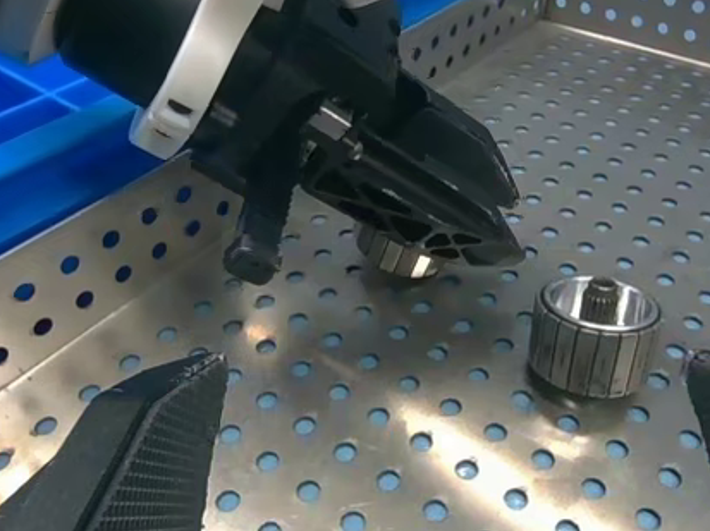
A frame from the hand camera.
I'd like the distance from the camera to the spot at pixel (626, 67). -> approx. 15.0 inches
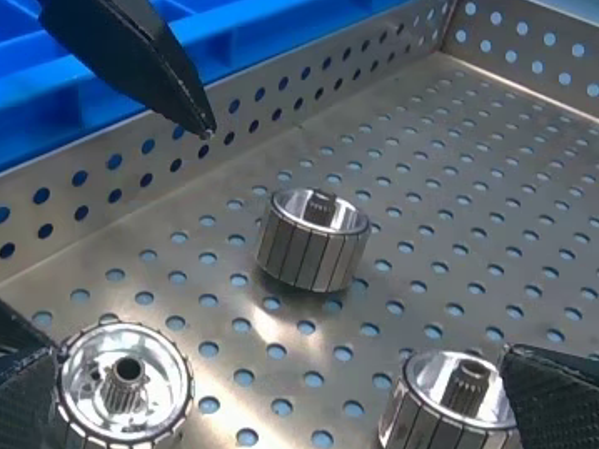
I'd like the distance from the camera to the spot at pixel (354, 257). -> approx. 9.5 inches
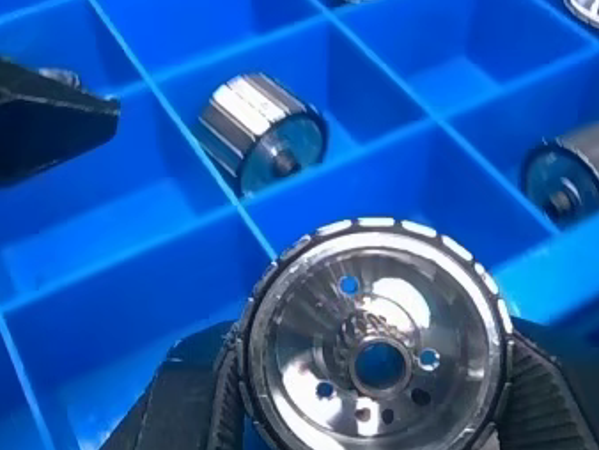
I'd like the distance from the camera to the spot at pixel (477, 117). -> approx. 7.2 inches
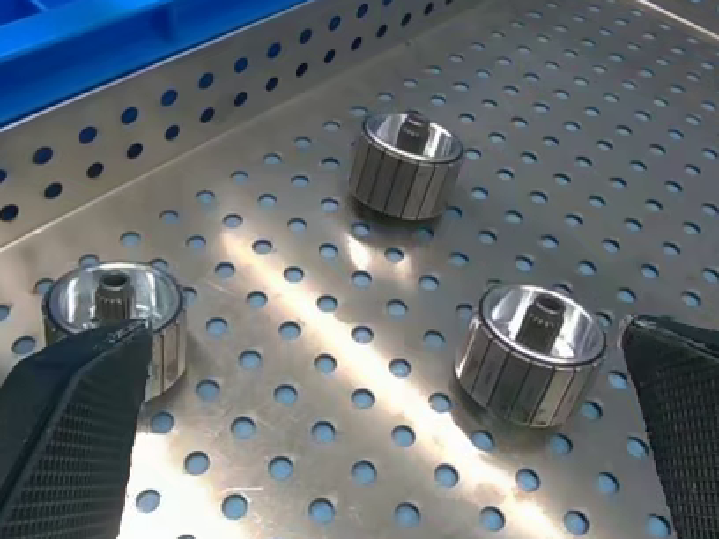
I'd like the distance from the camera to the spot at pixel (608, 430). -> approx. 8.5 inches
